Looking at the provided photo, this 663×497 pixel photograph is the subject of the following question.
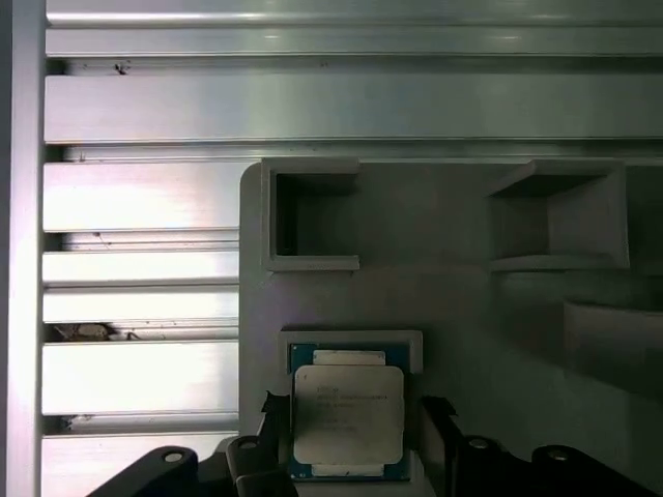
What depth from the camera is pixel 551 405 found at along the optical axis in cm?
17.7

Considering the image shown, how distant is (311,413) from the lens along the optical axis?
0.158m

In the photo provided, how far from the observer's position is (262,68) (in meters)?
0.188

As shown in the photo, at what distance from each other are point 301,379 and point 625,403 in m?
0.143

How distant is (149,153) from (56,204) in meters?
0.046

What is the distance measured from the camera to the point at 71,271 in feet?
0.590

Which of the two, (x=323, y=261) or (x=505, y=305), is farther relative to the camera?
(x=505, y=305)

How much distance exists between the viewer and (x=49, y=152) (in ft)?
0.601

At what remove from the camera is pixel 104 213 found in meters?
0.181

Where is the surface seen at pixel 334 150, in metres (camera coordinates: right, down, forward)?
(0.002, -0.047, 0.187)

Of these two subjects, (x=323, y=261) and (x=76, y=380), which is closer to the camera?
(x=323, y=261)

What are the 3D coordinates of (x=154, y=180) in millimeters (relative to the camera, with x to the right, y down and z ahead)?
(-78, -33, 182)

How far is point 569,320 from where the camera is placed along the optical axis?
17.7 centimetres

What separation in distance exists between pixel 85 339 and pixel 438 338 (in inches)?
6.15

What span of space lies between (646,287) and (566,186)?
6.7 centimetres

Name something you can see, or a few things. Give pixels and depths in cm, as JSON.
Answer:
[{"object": "cpu", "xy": [347, 414], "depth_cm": 15.9}]

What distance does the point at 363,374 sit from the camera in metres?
0.160
